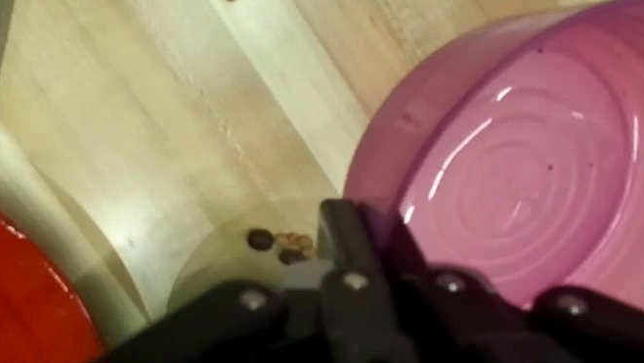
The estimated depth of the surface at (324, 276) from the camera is 0.131m.
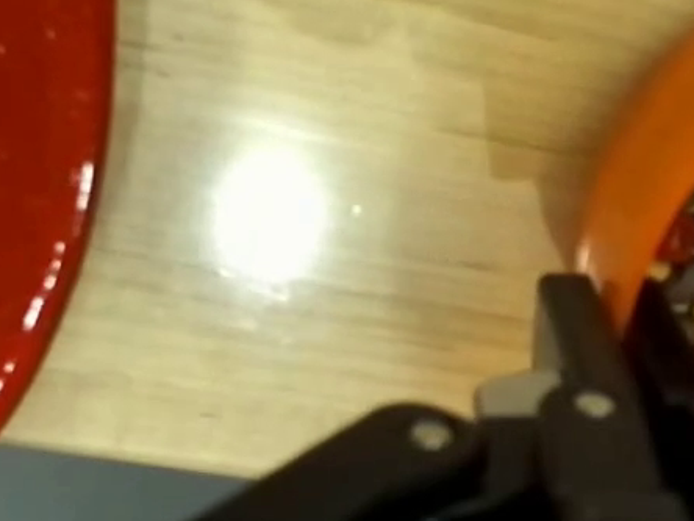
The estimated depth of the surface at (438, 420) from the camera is 0.120m.
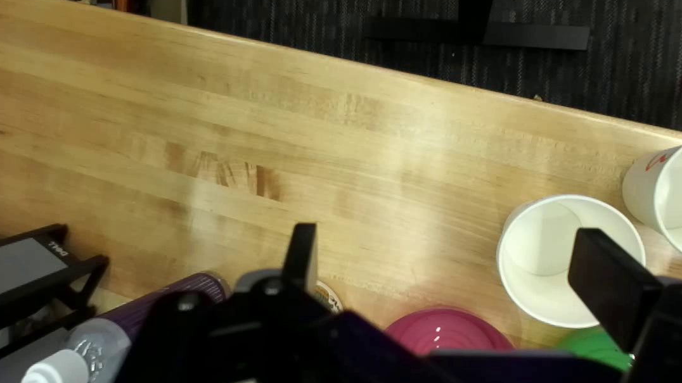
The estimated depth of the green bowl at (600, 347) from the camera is 0.349m.
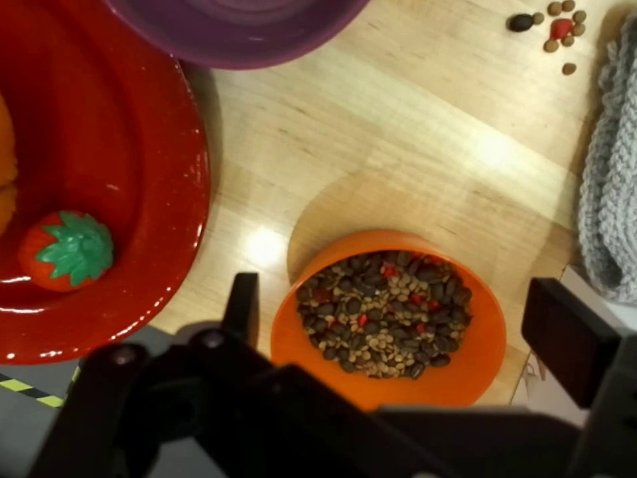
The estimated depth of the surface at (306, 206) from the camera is 0.273m.
